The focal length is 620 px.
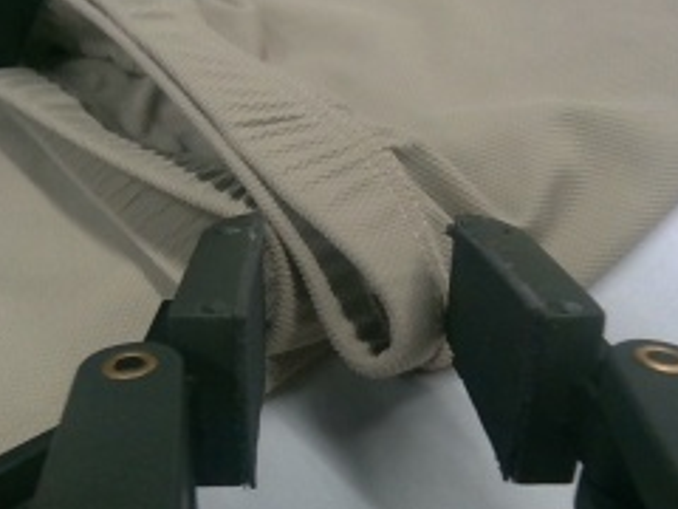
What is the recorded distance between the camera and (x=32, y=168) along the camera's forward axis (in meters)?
0.157

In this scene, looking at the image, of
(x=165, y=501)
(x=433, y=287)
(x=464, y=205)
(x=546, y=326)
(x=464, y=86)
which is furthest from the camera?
(x=464, y=86)

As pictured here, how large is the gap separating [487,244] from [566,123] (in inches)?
2.61

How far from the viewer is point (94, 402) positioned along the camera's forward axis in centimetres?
6.1

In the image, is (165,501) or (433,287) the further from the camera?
(433,287)

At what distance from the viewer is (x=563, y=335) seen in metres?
0.071

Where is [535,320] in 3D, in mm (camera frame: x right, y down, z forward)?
(22, 8, 71)

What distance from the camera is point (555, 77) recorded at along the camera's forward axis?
0.164 meters

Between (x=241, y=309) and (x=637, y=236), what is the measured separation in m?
0.096

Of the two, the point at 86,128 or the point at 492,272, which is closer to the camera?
the point at 492,272

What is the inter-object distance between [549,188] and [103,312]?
0.096 metres

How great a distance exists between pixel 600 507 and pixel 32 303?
112 millimetres

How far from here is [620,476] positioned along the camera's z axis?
6.6 centimetres

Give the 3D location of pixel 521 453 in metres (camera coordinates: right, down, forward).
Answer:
(0.022, 0.024, 0.075)

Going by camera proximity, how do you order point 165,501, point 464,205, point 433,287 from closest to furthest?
point 165,501 → point 433,287 → point 464,205

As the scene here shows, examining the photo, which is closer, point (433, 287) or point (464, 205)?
point (433, 287)

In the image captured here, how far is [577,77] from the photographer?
16.3cm

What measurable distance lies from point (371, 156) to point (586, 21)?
104 millimetres

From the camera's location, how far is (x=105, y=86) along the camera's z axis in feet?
0.472

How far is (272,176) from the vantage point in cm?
10.1

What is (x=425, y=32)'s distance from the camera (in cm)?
17.5

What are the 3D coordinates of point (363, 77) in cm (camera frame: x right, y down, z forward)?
(0.6, -4.7, 16.5)

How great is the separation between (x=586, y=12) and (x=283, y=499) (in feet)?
0.502
